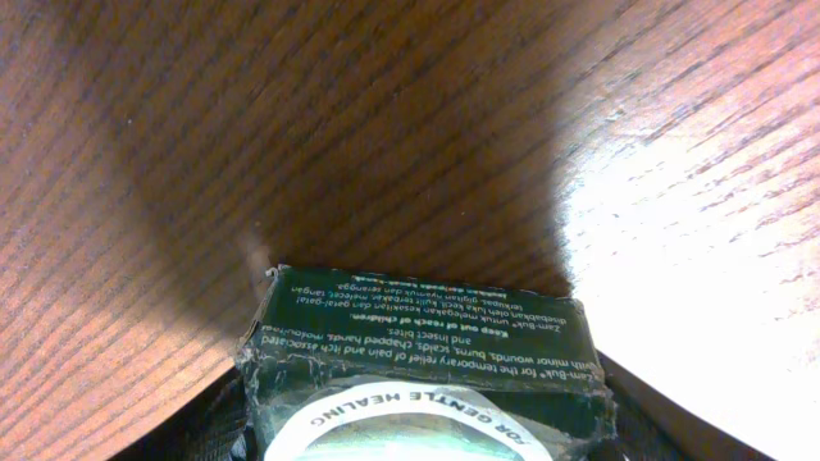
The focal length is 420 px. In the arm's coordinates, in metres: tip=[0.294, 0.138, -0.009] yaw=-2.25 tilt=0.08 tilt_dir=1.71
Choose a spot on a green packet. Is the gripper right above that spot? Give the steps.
Green packet: at (400, 366)
Going straight down, the gripper lands at: (407, 362)
Gap right in the image ≈ 0.000 m
Gap up in the image ≈ 0.027 m
Image right, in the arm's axes = (cos(yaw), sin(yaw)) = (cos(-2.25), sin(-2.25)) = (-0.628, -0.778)
Image up, in the arm's axes = (-sin(yaw), cos(yaw)) = (0.778, -0.628)
Move = gap right × image right + gap up × image up = 0.000 × (-0.628, -0.778) + 0.027 × (0.778, -0.628) = (0.021, -0.017) m
Target = tip + move = (0.294, 0.138) + (0.021, -0.017) = (0.315, 0.121) m
Length of the move = √(0.021² + (-0.017)²) = 0.027 m
Lined up (within 0.02 m)? 0.027 ≥ 0.02, so no
